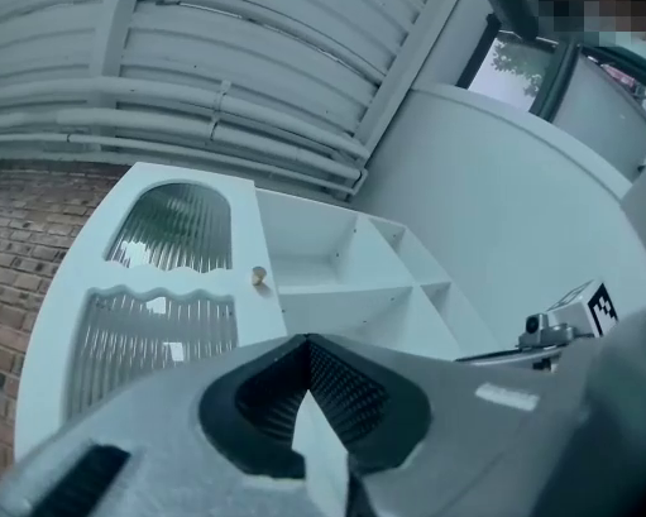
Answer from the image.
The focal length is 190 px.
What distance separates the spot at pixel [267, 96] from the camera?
38.4 in
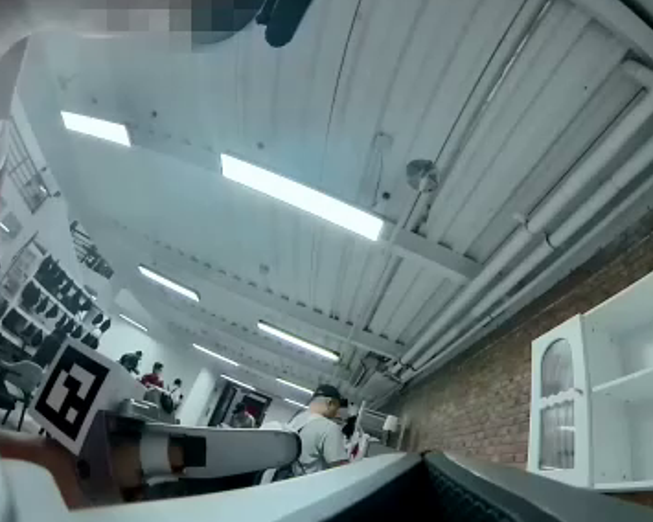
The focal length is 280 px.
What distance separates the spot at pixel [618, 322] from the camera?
25.1 in
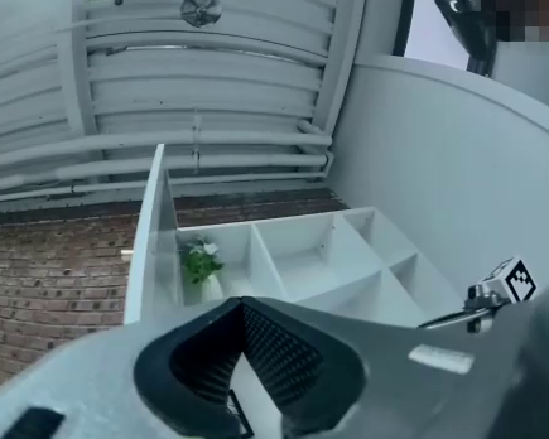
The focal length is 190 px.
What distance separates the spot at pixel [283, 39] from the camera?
41.6 in
